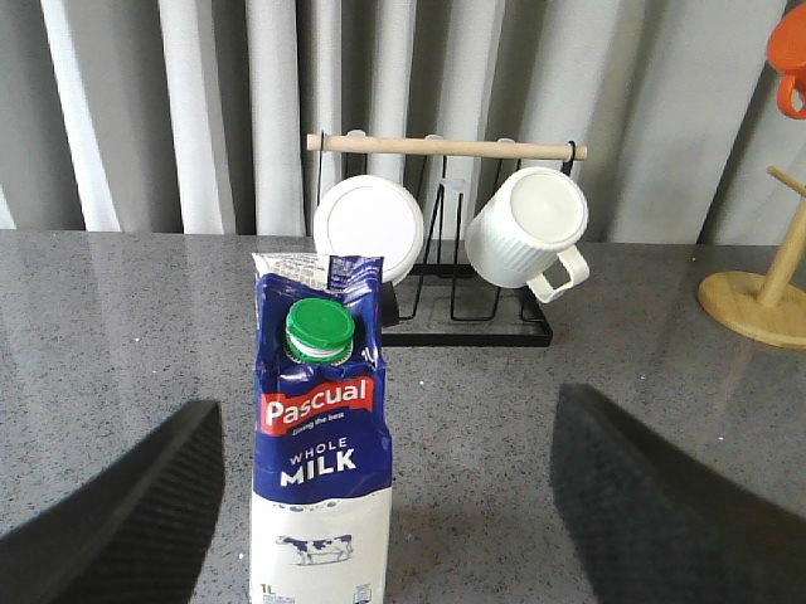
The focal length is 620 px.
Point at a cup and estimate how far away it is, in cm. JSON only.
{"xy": [527, 229], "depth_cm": 48.9}
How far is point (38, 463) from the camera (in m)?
0.43
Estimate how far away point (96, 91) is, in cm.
61.2
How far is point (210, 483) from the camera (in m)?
0.10
